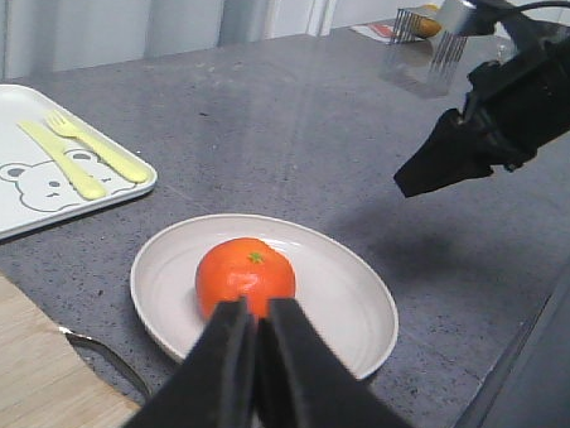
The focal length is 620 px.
Q: i need the depth for the metal rack at <425, 41>
In meters, please. Tell me briefly.
A: About 1.396 m.
Q: Estimate the camera's range to the point at <125, 80>. In meters, please. Tell me briefly.
A: About 0.829 m.
Q: Give me the depth of the point at <30, 224>. In meters, please. Tell me briefly.
A: Looks like 0.486 m.
Q: What's the spatial distance between the point at <30, 224> and the point at <362, 100> in meters? Tell me briefly.
A: They're about 0.599 m apart.
Q: Give the depth of the point at <212, 163> relative to the camera. In meters, please. Tell me briefly.
A: The point at <212, 163> sits about 0.672 m away.
Q: Along the viewing direction, how far away is the point at <474, 143> in meters? Tell me briefly.
A: It's about 0.432 m away.
